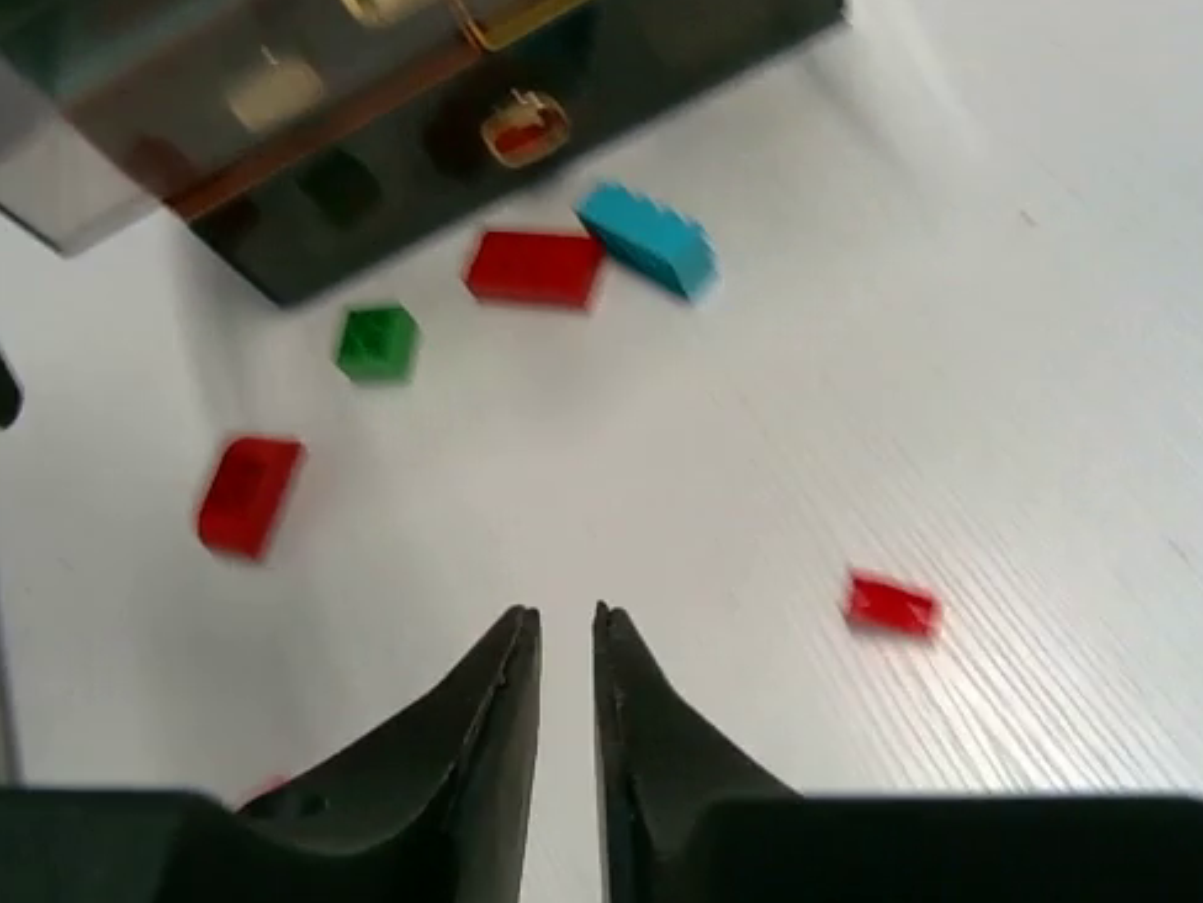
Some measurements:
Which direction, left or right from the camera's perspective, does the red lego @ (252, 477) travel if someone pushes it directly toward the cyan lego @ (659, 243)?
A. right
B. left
A. right

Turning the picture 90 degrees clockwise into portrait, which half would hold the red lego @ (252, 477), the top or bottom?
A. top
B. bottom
A. top

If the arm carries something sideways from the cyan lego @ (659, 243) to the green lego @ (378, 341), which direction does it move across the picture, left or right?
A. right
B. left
B. left

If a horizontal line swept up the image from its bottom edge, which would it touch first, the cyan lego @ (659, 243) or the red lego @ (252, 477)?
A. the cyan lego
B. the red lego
B. the red lego

